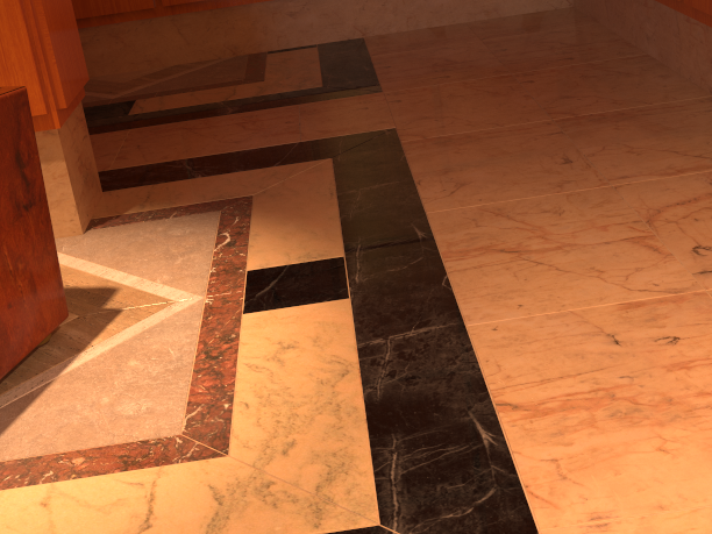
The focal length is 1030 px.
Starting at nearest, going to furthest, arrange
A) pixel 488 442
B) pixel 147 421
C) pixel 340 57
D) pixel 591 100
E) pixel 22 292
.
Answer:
pixel 488 442, pixel 147 421, pixel 22 292, pixel 591 100, pixel 340 57

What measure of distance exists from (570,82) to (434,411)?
2.18 m

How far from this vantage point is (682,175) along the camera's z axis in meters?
2.74

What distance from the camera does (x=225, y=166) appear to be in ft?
11.0

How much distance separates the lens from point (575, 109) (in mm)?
3402

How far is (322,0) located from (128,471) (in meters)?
3.46

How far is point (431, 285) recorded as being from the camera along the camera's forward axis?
2.33 metres

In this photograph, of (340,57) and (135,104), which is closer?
(135,104)

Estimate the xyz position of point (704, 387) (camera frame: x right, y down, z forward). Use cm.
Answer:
(61, 21, 182)

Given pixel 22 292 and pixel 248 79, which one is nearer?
pixel 22 292

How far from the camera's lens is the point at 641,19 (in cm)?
395

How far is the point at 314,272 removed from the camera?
248cm

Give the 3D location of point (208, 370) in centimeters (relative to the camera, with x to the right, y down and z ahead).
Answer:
(-30, 21, 211)

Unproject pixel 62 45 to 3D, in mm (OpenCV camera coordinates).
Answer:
(-817, -614, 2827)

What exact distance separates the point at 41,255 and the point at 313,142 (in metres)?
1.40

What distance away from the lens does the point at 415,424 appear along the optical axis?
6.02 ft

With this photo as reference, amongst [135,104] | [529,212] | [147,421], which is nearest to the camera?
[147,421]

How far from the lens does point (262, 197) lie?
303cm

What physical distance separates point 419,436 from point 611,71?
2377 millimetres

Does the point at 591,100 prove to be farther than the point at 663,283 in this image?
Yes

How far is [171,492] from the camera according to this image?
175cm

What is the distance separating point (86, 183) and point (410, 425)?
161 cm

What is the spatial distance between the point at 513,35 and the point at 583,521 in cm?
334
